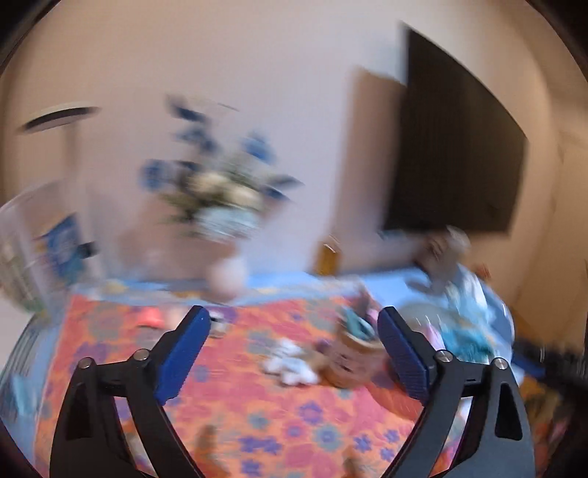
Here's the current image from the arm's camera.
Please estimate how far the small brown container at (352, 361) lies from the orange floral cloth at (257, 411).
A. 8.1 centimeters
B. 16.1 centimeters
C. 32.1 centimeters
B.

For the dark TV at (456, 154) and the small brown container at (352, 361), which is farther from the camera?
A. the dark TV
B. the small brown container
A.

In terms of distance from the camera, by what margin does pixel (411, 201) exceed the orange floral cloth at (257, 411)?
A. 39.2 centimeters
B. 23.2 centimeters
B.

If I'm looking through this camera, how far away is pixel (404, 219)?
A. 52.0 centimeters
B. 23.7 centimeters
A.

What's the camera's distance to pixel (462, 268)?
A. 59.9 centimeters
B. 29.9 centimeters
A.

Check: pixel (236, 84) nearer than 20 centimeters to camera?
A. Yes
B. No
B.

So how much further back is pixel (332, 263) than pixel (172, 162), then?
A. 19.7 centimeters
B. 10.0 centimeters
A.

I'd like the distance from the camera to pixel (421, 74).
A. 71.6 centimeters
B. 143.5 centimeters
C. 35.8 centimeters
C.

